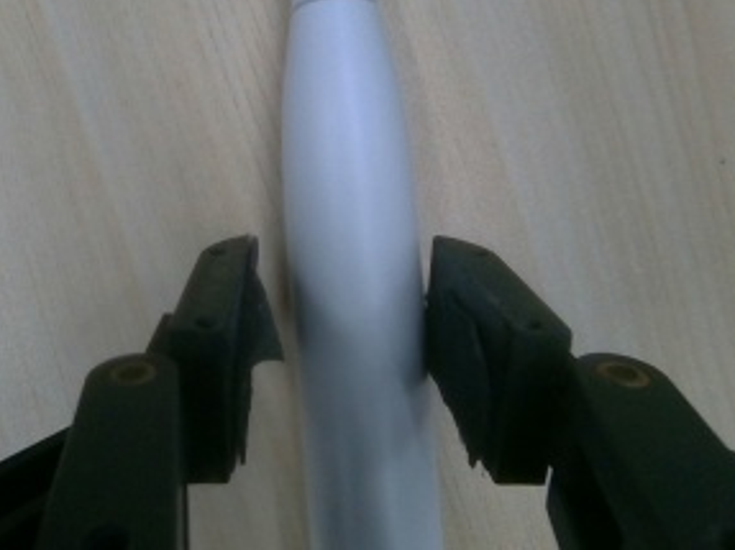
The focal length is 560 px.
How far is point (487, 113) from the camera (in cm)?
12.4
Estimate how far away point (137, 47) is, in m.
0.12
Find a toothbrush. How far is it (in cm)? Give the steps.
Position in the image: (349, 205)
Endpoints: (287, 249), (415, 239)
Span in the image = √((415 - 287)² + (249 - 239)²) = 128 px
True span ≈ 2.1 cm
Depth = focal length · true span / span in the image = 560 · 2.1 / 128 = 9.2 cm
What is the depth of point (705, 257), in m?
0.13
